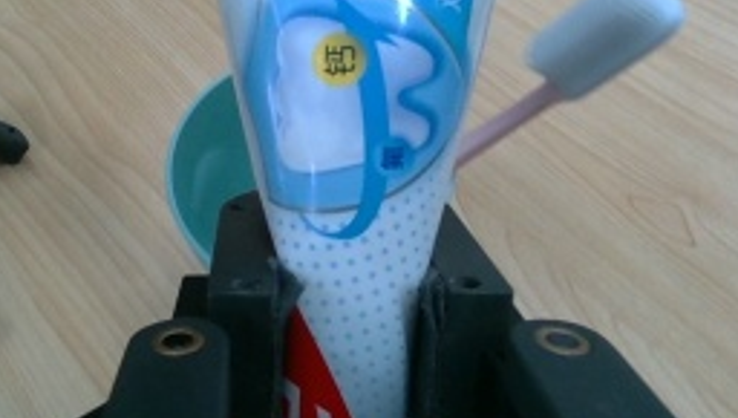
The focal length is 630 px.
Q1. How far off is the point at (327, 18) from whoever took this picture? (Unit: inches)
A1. 2.7 in

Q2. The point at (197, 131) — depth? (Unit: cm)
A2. 19.8 cm

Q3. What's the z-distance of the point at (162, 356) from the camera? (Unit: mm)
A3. 65 mm

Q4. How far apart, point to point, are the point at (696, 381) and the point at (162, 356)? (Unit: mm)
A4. 243 mm

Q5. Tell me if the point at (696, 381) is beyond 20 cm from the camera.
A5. yep

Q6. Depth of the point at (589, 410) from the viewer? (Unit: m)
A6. 0.063 m

